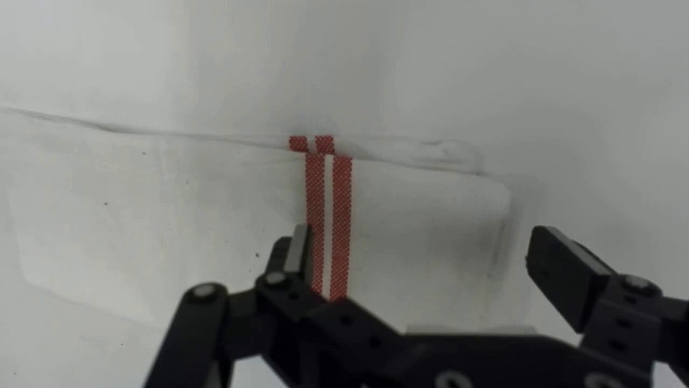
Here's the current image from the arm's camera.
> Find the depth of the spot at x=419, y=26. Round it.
approximately 18 cm
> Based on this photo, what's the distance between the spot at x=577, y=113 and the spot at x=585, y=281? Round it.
approximately 8 cm
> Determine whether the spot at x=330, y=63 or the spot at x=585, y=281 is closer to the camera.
the spot at x=585, y=281
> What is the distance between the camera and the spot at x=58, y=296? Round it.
approximately 33 cm
